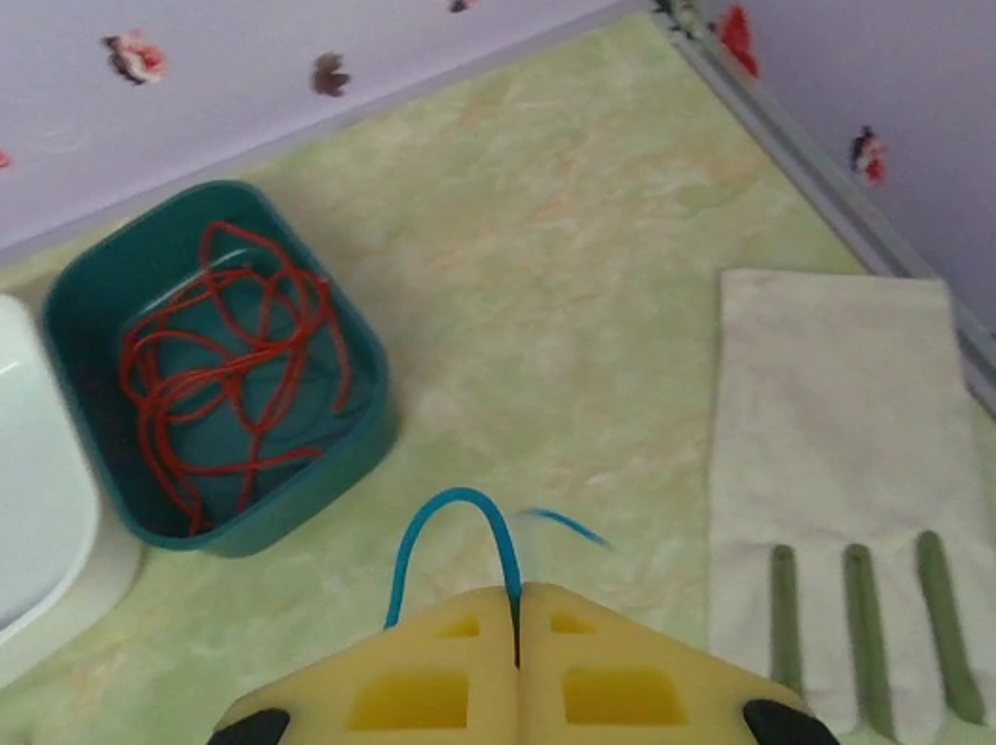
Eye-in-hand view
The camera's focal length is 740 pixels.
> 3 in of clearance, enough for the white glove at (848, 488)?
nope
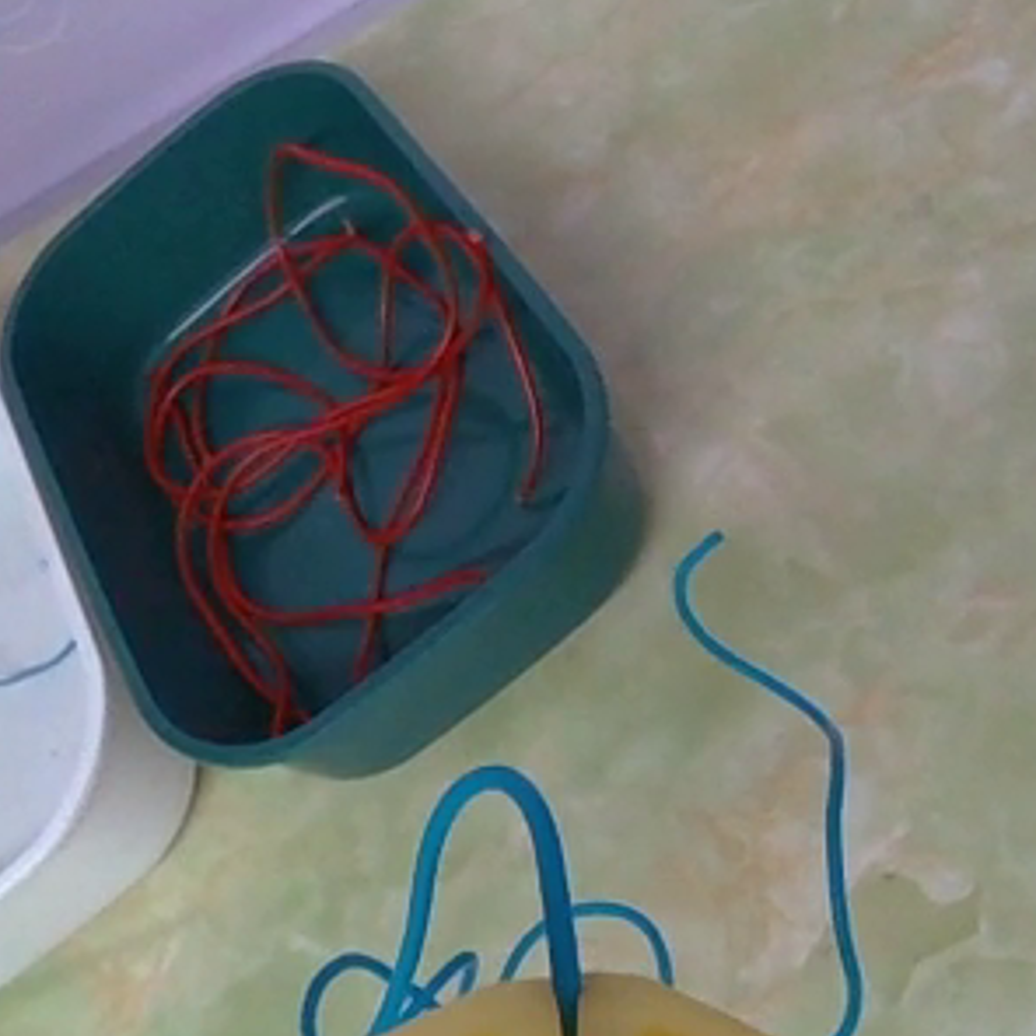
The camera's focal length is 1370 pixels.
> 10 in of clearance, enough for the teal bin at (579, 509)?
yep
